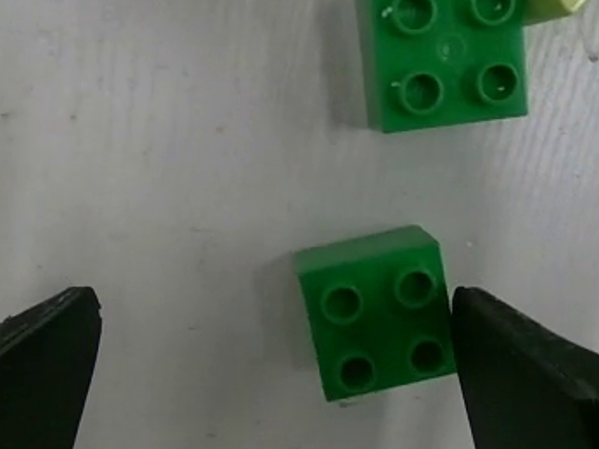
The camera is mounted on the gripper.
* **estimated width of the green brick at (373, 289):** 3.0 centimeters
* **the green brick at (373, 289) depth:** 14.4 centimeters
